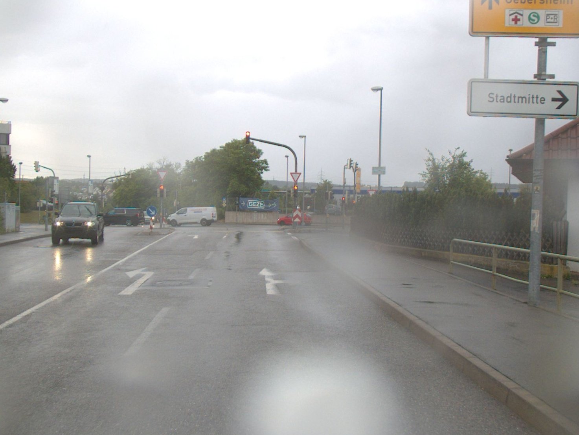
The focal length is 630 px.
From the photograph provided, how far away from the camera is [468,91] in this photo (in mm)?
9122

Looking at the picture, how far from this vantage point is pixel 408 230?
62.9ft

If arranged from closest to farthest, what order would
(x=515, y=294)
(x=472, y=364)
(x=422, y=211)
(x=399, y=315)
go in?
1. (x=472, y=364)
2. (x=399, y=315)
3. (x=515, y=294)
4. (x=422, y=211)

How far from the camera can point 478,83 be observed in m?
9.05

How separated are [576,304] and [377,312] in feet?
10.9

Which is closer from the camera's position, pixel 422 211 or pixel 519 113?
pixel 519 113

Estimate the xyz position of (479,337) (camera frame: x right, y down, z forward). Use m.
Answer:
(2.06, 1.24, 6.99)

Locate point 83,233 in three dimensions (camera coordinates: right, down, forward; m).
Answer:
(-8.15, 0.60, 24.88)

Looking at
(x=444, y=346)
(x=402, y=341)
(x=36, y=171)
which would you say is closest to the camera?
(x=444, y=346)

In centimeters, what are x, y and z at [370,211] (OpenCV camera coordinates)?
(287, -22, 2275)

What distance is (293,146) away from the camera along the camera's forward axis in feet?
148

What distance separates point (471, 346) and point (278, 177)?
117 feet

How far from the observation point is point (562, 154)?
52.0ft

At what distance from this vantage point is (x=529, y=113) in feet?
29.7

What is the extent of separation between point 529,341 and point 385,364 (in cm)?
168

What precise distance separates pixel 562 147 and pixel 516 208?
229cm

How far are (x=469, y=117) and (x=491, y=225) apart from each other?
7.37m

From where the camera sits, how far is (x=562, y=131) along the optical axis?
16.1 meters

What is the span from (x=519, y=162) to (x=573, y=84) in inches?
287

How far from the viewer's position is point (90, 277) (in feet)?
44.4

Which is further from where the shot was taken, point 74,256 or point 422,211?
point 74,256

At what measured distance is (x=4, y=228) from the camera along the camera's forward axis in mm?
33723

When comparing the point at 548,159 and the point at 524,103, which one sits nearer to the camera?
the point at 524,103
